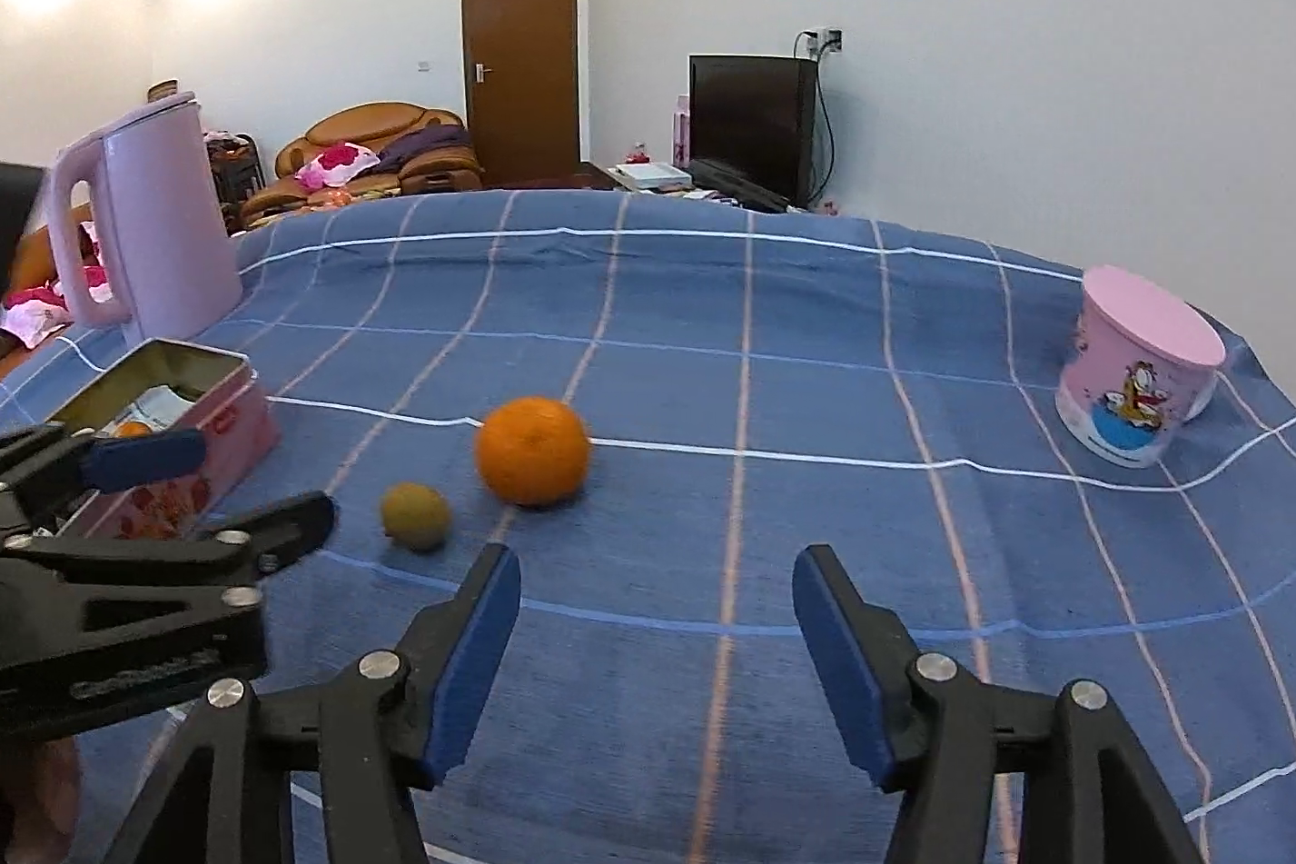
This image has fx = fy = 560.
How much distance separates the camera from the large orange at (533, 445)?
0.21 meters.

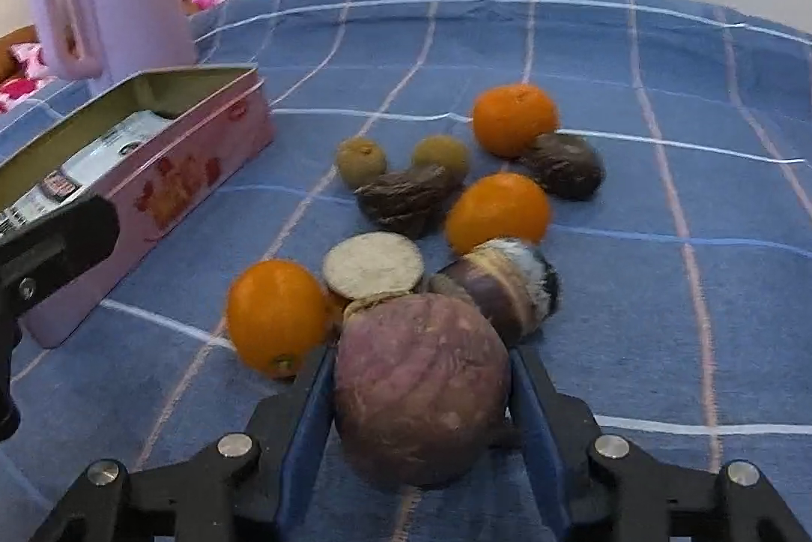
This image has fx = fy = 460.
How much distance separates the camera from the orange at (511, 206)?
0.17 meters.

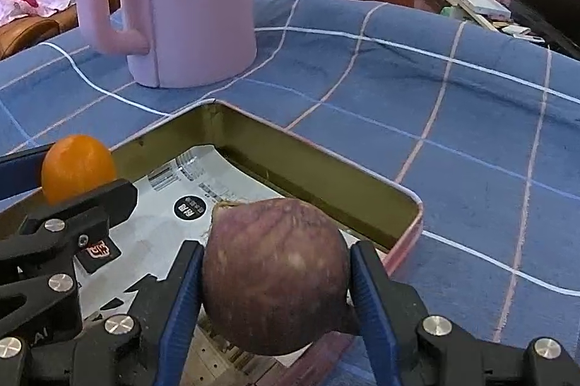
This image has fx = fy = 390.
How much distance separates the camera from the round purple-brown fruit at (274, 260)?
0.10 meters.

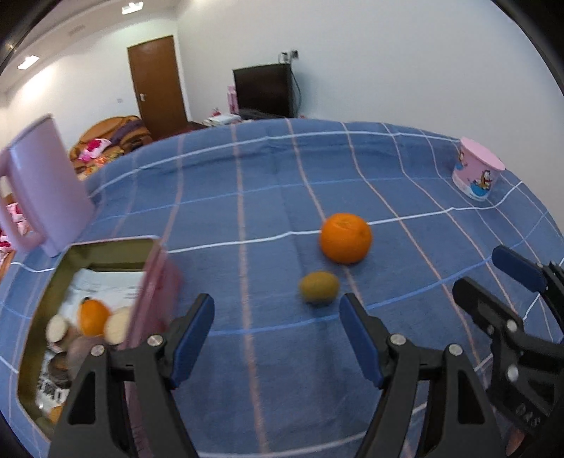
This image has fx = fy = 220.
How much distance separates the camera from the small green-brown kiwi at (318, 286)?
0.15 meters.

